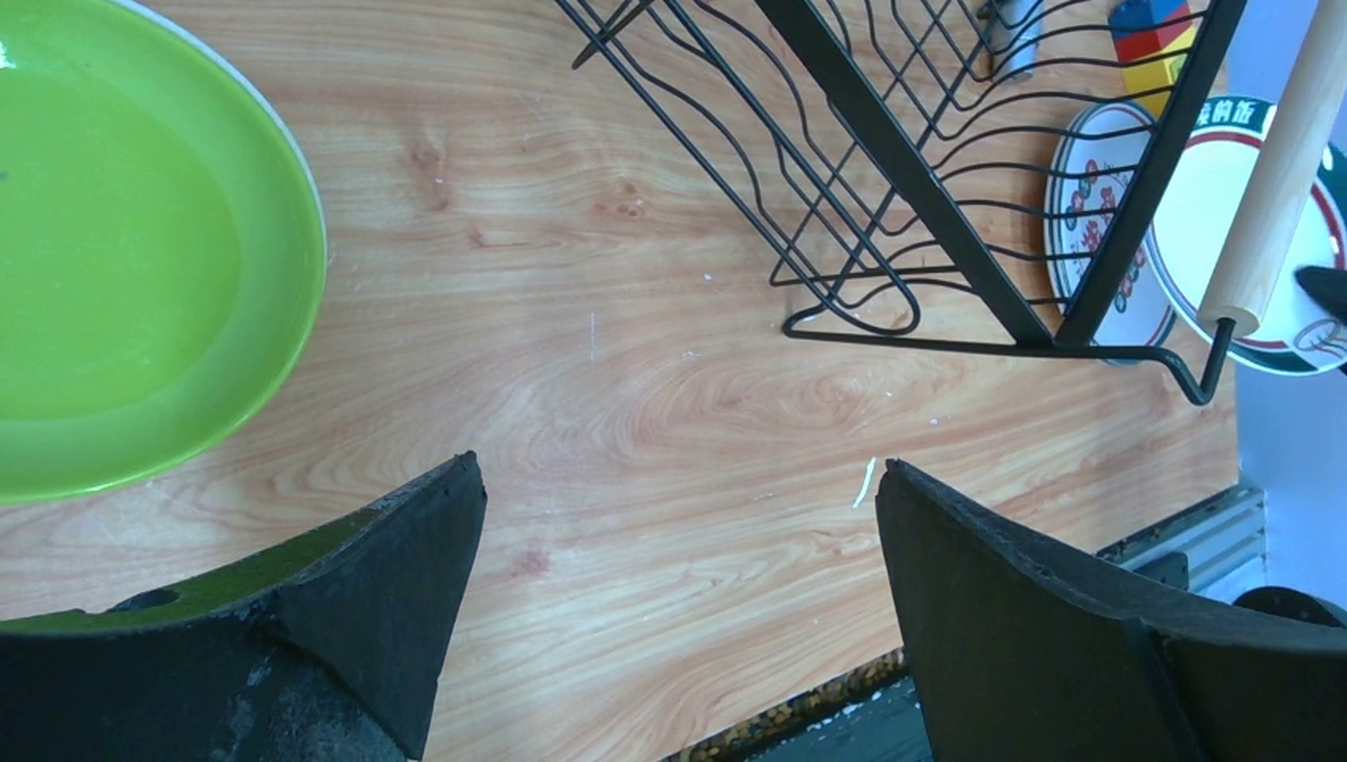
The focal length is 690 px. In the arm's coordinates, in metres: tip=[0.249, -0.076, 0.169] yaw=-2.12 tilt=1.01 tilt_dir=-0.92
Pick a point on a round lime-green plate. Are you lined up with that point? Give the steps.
Round lime-green plate: pixel (165, 245)
Going straight down, the gripper lands at: (483, 433)
Gap right in the picture: about -0.108 m
Gap up in the picture: about 0.064 m
Picture right, in the arm's axes = (cos(yaw), sin(yaw)) = (cos(-2.12), sin(-2.12)) = (-0.522, -0.853)
Picture up, in the arm's axes = (-sin(yaw), cos(yaw)) = (0.853, -0.522)
Move = gap right * picture right + gap up * picture up = -0.108 * (-0.522, -0.853) + 0.064 * (0.853, -0.522) = (0.111, 0.059) m
Goal = tip + move = (0.249, -0.076) + (0.111, 0.059) = (0.360, -0.017) m
Length of the move = sqrt(0.111^2 + 0.059^2) = 0.126 m
Lined up (within 0.02 m)? 0.126 >= 0.02, so no
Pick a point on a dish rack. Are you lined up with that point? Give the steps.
Dish rack: pixel (868, 115)
Going straight down, the gripper lands at: (483, 433)
Gap right in the picture: about 0.070 m
Gap up in the picture: about 0.099 m
Picture right, in the arm's axes = (cos(yaw), sin(yaw)) = (cos(-2.12), sin(-2.12)) = (-0.522, -0.853)
Picture up, in the arm's axes = (-sin(yaw), cos(yaw)) = (0.853, -0.522)
Move = gap right * picture right + gap up * picture up = 0.070 * (-0.522, -0.853) + 0.099 * (0.853, -0.522) = (0.048, -0.111) m
Goal = tip + move = (0.249, -0.076) + (0.048, -0.111) = (0.297, -0.187) m
Length of the move = sqrt(0.048^2 + (-0.111)^2) = 0.121 m
Lined up (within 0.02 m)? 0.121 >= 0.02, so no
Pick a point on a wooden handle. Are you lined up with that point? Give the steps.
Wooden handle: pixel (1274, 199)
Going straight down, the gripper lands at: (483, 433)
Gap right in the picture: about 0.227 m
Gap up in the picture: about 0.090 m
Picture right, in the arm's axes = (cos(yaw), sin(yaw)) = (cos(-2.12), sin(-2.12)) = (-0.522, -0.853)
Picture up, in the arm's axes = (-sin(yaw), cos(yaw)) = (0.853, -0.522)
Move = gap right * picture right + gap up * picture up = 0.227 * (-0.522, -0.853) + 0.090 * (0.853, -0.522) = (-0.042, -0.241) m
Goal = tip + move = (0.249, -0.076) + (-0.042, -0.241) = (0.207, -0.317) m
Length of the move = sqrt((-0.042)^2 + (-0.241)^2) = 0.245 m
Lined up (within 0.02 m)? 0.245 >= 0.02, so no
